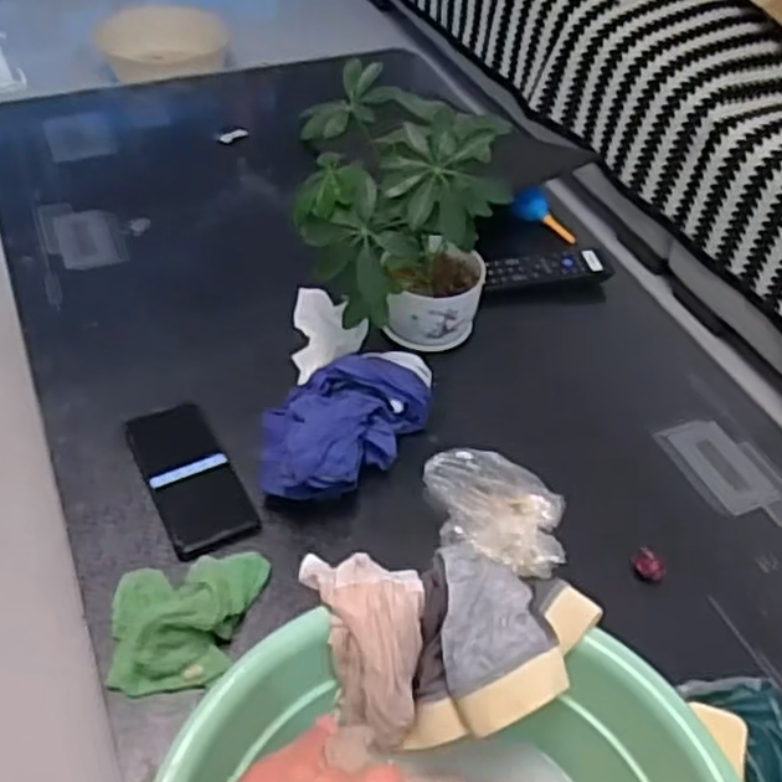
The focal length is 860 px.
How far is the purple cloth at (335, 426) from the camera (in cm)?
80.9
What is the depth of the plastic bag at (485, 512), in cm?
78.2
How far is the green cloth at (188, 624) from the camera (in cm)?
68.6
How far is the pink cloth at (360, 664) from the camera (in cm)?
60.0
